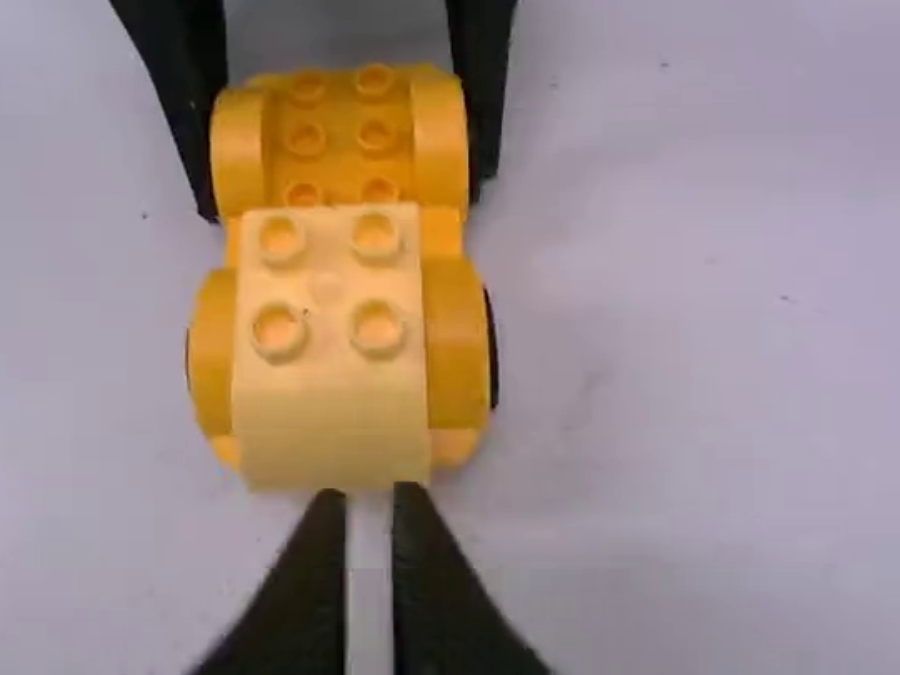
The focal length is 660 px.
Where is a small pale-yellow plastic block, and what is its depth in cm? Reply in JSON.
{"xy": [327, 390], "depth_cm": 11.0}
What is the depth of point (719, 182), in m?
0.163
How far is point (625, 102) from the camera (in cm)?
17.6
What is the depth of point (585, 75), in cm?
18.1
